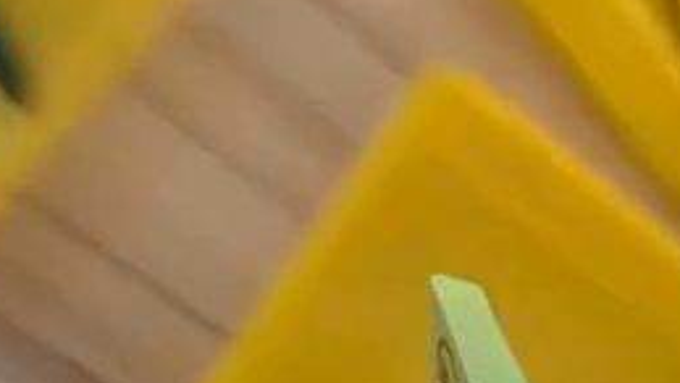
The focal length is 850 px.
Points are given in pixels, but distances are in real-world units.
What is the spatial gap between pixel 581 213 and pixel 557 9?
6.0cm

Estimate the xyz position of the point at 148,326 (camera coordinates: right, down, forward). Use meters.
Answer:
(-0.048, 0.035, 0.222)

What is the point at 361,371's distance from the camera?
0.23m

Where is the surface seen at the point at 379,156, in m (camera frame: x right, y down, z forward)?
(0.009, -0.007, 0.178)

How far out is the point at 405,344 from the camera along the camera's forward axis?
0.750 feet

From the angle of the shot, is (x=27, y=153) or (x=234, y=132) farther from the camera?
(x=234, y=132)

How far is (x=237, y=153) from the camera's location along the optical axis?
9.09 inches

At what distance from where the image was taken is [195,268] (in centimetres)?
22.6

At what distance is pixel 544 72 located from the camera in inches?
9.74

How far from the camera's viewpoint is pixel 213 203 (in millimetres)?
229

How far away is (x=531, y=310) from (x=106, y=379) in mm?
114

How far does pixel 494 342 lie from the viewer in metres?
0.11

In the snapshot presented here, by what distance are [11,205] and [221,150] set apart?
5.3 centimetres

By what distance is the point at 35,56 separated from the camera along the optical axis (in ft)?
0.73

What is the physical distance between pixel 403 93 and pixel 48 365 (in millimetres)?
117

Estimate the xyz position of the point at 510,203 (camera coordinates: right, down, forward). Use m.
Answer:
(0.046, 0.003, 0.225)

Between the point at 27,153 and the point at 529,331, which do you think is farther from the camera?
the point at 529,331

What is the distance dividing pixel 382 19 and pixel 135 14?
85 millimetres

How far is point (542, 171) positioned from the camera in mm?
196

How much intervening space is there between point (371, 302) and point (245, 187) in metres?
0.04
